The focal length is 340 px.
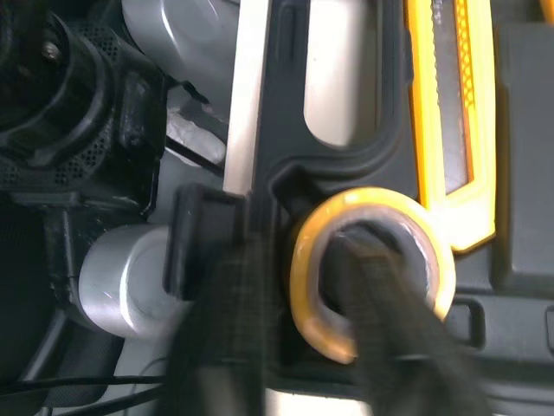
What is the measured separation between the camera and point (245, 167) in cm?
13.2

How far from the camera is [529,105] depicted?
4.50 inches

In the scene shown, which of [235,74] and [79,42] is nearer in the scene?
[235,74]

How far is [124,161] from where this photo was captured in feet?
0.760

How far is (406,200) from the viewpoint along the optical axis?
9.2 centimetres

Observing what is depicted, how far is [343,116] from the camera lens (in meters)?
0.133

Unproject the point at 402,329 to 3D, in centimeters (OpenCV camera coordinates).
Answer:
(2.3, 2.3, 6.2)

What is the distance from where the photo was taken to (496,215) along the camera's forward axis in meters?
0.111

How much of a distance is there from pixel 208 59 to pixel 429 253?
0.282 meters

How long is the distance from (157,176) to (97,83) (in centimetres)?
8.7

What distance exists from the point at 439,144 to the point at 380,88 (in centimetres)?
2.8

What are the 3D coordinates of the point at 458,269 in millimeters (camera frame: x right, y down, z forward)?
(60, 21, 111)

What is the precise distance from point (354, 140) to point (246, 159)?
0.042m

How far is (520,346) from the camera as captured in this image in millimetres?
105

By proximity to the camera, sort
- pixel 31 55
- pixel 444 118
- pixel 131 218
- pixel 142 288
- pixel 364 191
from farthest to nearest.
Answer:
pixel 131 218 > pixel 142 288 > pixel 31 55 > pixel 444 118 > pixel 364 191

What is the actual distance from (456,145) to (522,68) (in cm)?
3.5

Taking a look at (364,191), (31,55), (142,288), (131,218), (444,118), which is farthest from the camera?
(131,218)

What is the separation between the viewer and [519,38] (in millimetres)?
118

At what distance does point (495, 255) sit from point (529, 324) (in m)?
0.023

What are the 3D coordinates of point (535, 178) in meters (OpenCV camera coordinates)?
(0.084, -0.009, 0.109)

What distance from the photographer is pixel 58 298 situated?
0.238 m

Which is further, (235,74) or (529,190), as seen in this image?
(235,74)

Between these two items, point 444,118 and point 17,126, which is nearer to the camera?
point 444,118
